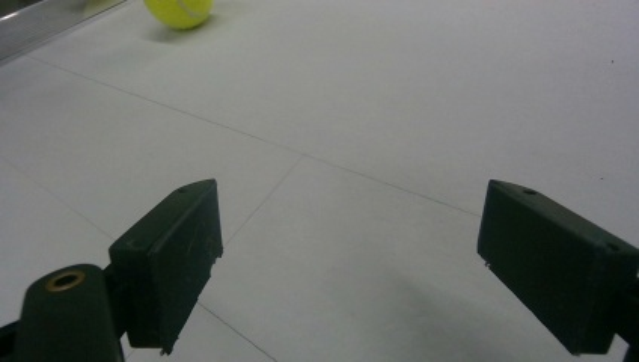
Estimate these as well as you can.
Need depth of the surface at (433, 157) from the camera.
[a] 0.088 m
[b] 0.173 m
[b]
Is the surface at (354, 159) or the surface at (113, 281) the nearer one?
[a] the surface at (113, 281)
[b] the surface at (354, 159)
[a]
depth check: the surface at (107, 151) vs the surface at (391, 208), which is farther
[a] the surface at (391, 208)
[b] the surface at (107, 151)
[b]
